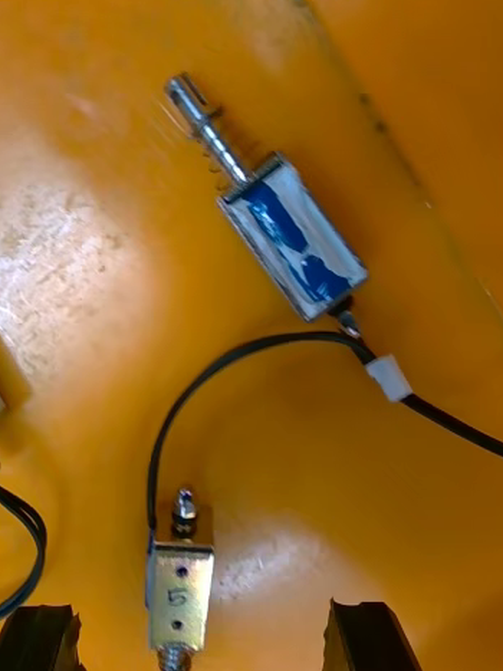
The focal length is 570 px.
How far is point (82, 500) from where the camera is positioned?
133 mm

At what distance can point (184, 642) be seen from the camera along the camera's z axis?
127 mm

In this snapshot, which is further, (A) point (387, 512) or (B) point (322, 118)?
(A) point (387, 512)

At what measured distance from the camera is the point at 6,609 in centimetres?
12.9

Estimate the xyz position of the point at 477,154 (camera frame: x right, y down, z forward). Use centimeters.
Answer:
(4.8, -3.8, 12.4)

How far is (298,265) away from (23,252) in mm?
58

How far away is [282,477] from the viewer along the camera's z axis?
137 mm

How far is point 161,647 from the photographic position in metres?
0.126

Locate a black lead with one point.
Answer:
(160,441)

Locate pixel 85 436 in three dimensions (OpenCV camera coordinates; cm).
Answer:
(-3.9, 2.4, 12.9)

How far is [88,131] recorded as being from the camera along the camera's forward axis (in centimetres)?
11.4

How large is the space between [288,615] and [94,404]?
0.252 feet

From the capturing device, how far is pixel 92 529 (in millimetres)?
135

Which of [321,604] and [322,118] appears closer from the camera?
[322,118]

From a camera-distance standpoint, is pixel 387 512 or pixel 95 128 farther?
pixel 387 512

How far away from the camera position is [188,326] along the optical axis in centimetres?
12.5

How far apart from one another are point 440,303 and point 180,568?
0.083 metres

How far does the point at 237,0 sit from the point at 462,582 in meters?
0.149
